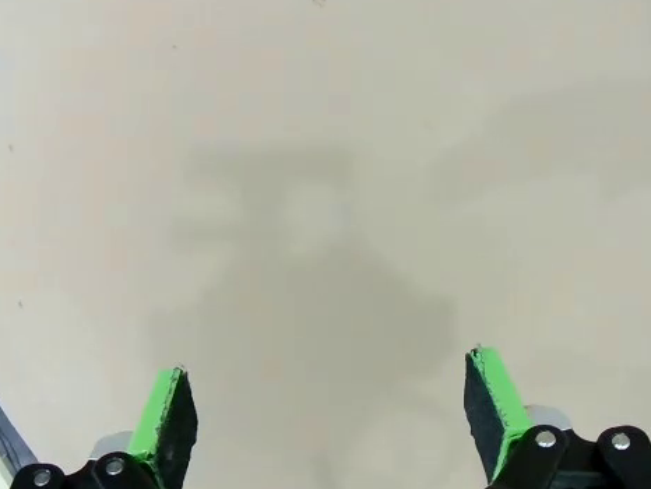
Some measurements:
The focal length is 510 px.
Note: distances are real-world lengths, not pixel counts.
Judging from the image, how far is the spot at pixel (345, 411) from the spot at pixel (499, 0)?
22.3 cm
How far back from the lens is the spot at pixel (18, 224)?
26.0 cm
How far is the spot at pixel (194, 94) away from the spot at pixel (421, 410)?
20.0 cm
